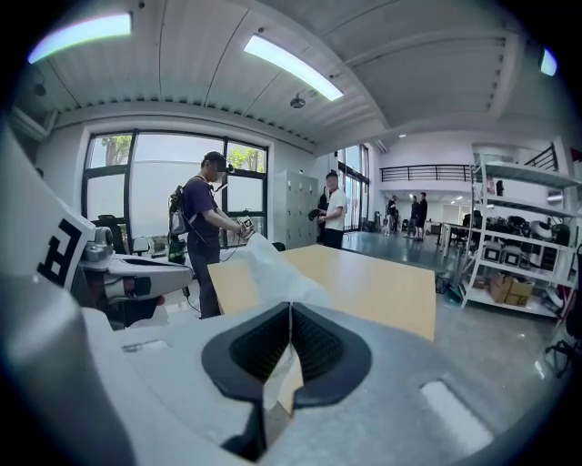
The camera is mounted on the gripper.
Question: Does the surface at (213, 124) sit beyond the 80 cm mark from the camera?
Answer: yes

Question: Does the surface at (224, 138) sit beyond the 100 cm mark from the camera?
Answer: yes

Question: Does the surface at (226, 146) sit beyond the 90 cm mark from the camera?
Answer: yes

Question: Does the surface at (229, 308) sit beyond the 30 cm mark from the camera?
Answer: yes

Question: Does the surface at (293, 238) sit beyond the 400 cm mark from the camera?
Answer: no

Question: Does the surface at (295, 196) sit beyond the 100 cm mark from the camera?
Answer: yes

